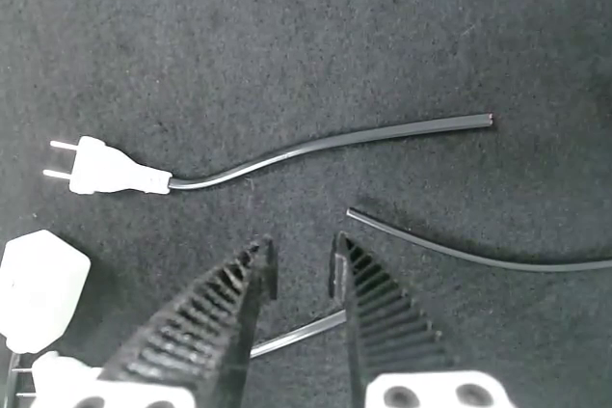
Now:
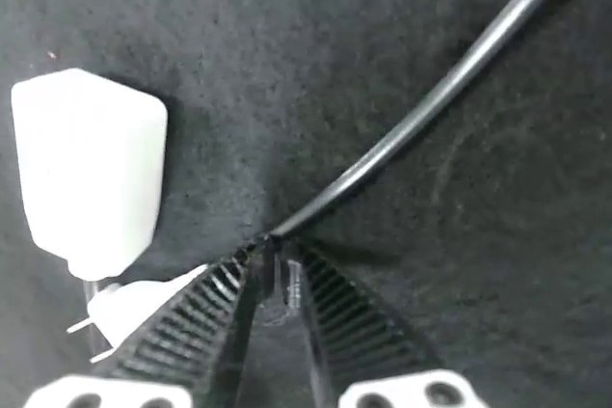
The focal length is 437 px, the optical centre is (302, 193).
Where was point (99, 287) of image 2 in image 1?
[19, 357]
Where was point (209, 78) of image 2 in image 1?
[120, 252]
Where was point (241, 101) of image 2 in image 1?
[134, 268]
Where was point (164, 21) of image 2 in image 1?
[103, 218]
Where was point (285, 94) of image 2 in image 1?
[158, 270]
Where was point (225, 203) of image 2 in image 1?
[113, 321]
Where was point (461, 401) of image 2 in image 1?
on the gripper
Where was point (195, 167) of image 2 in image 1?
[100, 296]
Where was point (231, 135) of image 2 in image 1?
[125, 284]
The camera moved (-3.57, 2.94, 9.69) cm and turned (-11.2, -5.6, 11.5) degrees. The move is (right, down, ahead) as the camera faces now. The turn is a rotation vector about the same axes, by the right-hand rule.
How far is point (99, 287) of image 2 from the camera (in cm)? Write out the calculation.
In image 1: (19, 357)
Lens distortion: small
With the camera's turn undone = (19, 357) rotated by (11.2, 5.6, -11.5) degrees = (116, 302)
Disparity in x = 116 - 99 = 17 px
Pixels from centre = 116 - 302 = -186 px
Depth = (focal length · move right - pixels from centre · move ahead) / disparity = (437 · (-3.57) - (-186) · 9.69) / 17 = (-1560.09 - (-1802.34)) / 17 = 242.25 / 17 = 14.2 cm
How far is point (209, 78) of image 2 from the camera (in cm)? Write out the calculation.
In image 1: (120, 252)
Lens distortion: small
With the camera's turn undone = (120, 252) rotated by (11.2, 5.6, -11.5) degrees = (176, 195)
Disparity in y = 195 - 78 = 117 px
Pixels from centre = 195 - 193 = 2 px
Depth = (focal length · move down - pixels from centre · move ahead) / disparity = (437 · 2.94 - 2 · 9.69) / 117 = (1284.78 - 19.38) / 117 = 1265.4 / 117 = 10.8 cm
